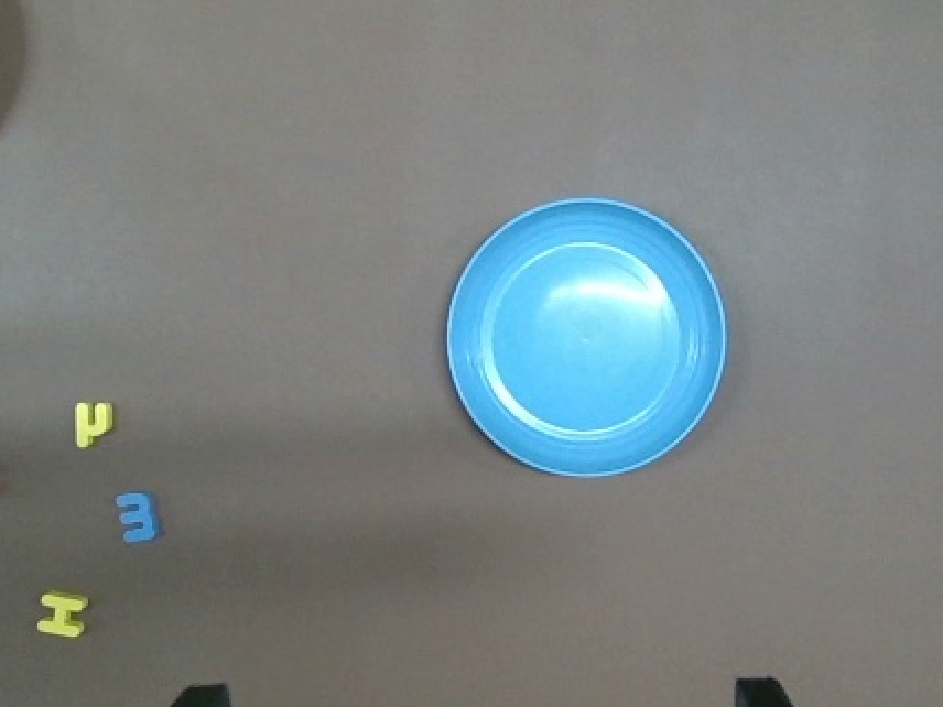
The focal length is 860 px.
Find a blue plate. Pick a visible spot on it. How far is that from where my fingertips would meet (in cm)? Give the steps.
Where the fingertips would meet: pixel (486, 692), depth ≈ 16.4 cm
Blue plate: pixel (584, 311), depth ≈ 61.9 cm
Ahead = object depth − fingertip depth = 61.9 − 16.4 = 45.5 cm
Right of the fingertips ≈ 4.1 cm
Down from the fingertips ≈ -11.1 cm
Straight-line distance = √(ahead² + right² + down²) = √(45.5² + 4.1² + (-11.1)²) = 47.0 cm
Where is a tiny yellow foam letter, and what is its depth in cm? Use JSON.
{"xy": [93, 417], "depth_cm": 62.8}
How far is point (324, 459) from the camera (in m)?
0.634
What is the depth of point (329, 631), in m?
0.643
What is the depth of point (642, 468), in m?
0.632
